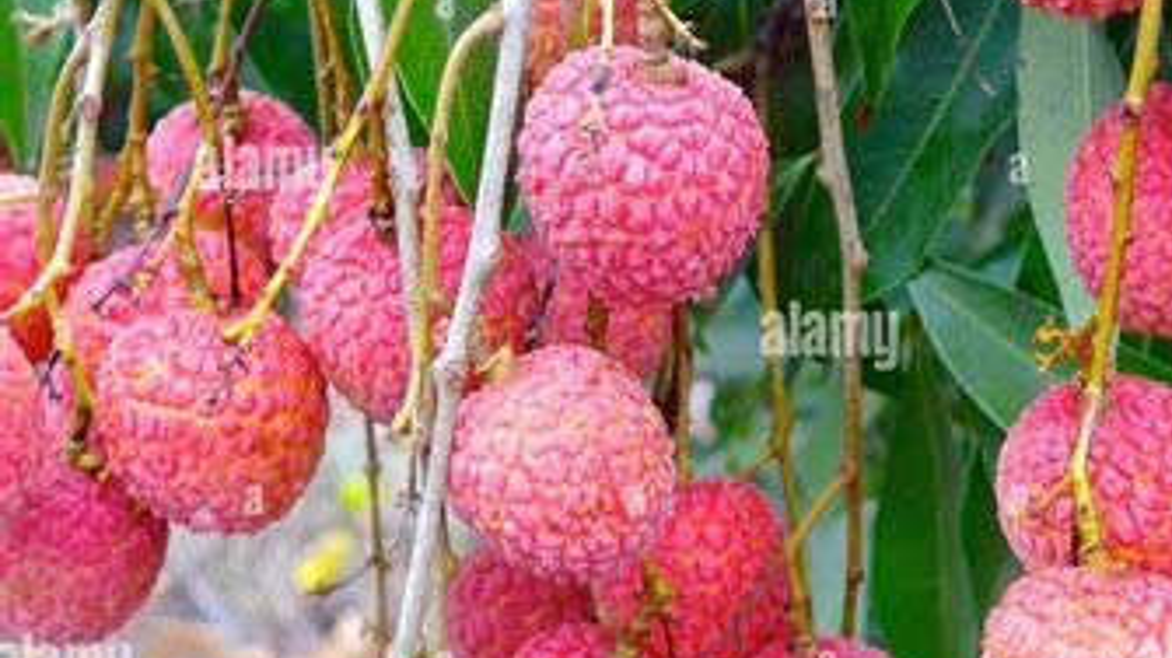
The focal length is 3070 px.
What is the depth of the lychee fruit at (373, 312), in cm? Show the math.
Edges: (316, 359), (527, 245)
Actual span ≈ 3.4 cm
Apparent span = √((527 - 316)² + (359 - 245)²) = 240 px
Distance = focal length · actual span / apparent span = 3070 · 3.4 / 240 = 43.5 cm
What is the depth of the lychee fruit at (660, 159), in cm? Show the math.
Edges: (631, 45), (631, 305)
Actual span ≈ 3.5 cm
Apparent span = 305 - 45 = 260 px
Distance = focal length · actual span / apparent span = 3070 · 3.5 / 260 = 41.3 cm
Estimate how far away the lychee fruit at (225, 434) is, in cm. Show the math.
Edges: (93, 419), (329, 419)
Actual span ≈ 3.4 cm
Apparent span = 329 - 93 = 236 px
Distance = focal length · actual span / apparent span = 3070 · 3.4 / 236 = 44.2 cm
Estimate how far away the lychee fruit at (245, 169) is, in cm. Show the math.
Edges: (161, 117), (279, 186)
Actual span ≈ 2.1 cm
Apparent span = √((279 - 161)² + (186 - 117)²) = 137 px
Distance = focal length · actual span / apparent span = 3070 · 2.1 / 137 = 47.1 cm
